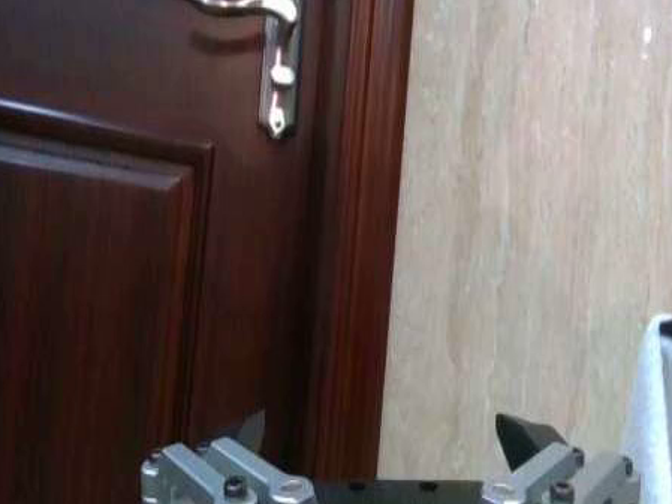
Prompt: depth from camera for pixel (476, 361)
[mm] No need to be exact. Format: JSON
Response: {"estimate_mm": 528}

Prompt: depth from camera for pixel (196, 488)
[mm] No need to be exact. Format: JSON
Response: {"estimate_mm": 139}

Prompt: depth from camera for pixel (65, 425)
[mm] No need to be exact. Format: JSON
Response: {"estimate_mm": 524}

